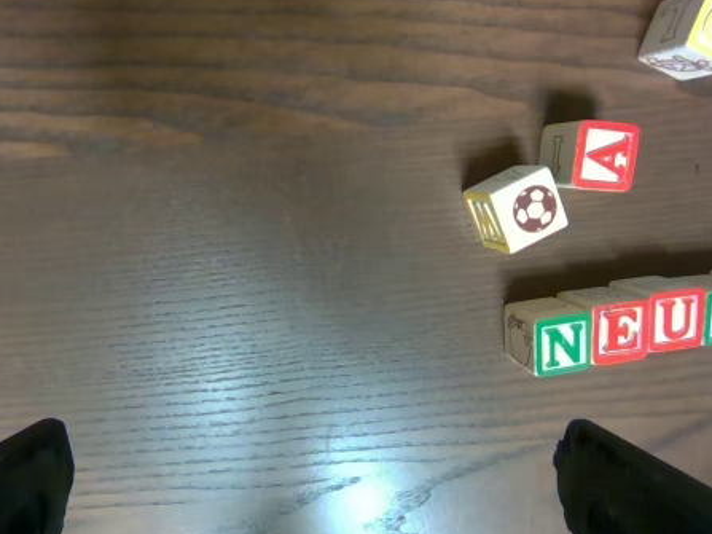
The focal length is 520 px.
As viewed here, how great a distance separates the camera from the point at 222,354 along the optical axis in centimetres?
25.2

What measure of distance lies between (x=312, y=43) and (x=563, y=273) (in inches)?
6.81

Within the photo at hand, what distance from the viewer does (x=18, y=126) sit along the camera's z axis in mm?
215

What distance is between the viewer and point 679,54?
0.250m

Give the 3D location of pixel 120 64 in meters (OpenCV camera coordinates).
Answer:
(-0.105, -0.090, 0.220)

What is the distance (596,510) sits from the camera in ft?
0.270

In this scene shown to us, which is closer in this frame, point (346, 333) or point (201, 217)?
point (201, 217)

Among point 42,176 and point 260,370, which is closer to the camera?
point 42,176

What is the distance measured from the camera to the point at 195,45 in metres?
0.225

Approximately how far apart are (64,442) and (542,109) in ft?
0.828

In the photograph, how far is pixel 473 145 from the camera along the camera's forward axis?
26.1 centimetres

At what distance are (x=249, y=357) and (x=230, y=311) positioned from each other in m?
0.026

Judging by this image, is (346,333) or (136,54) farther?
(346,333)

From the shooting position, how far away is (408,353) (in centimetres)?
27.2

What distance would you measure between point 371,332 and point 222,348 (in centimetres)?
7.6

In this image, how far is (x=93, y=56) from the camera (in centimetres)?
21.7

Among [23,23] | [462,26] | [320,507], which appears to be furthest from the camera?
[320,507]

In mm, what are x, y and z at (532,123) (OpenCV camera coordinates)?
(87, -71, 265)

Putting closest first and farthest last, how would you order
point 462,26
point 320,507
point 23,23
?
point 23,23
point 462,26
point 320,507

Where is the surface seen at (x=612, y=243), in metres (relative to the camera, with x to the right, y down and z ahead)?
(0.135, -0.013, 0.286)

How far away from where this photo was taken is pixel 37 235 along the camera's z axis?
0.224 metres

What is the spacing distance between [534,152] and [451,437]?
0.511 ft

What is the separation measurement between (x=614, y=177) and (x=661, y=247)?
2.90 inches
